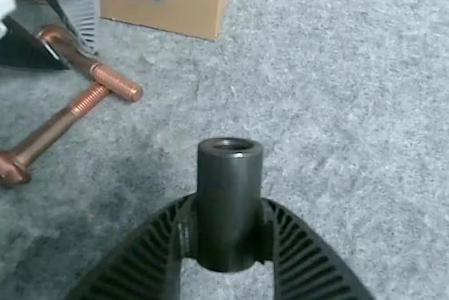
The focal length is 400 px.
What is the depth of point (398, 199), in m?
0.205
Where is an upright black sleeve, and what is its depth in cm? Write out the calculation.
Location: (229, 184)
Edges: (229, 272), (230, 137)
Size in pixels = √((230 - 229)² + (272 - 137)²) = 135 px
Real size ≈ 4.0 cm
Distance = focal length × real size / size in pixels = 400 × 4.0 / 135 = 11.9 cm
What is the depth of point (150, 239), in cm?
10.2
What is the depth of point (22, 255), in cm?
16.7
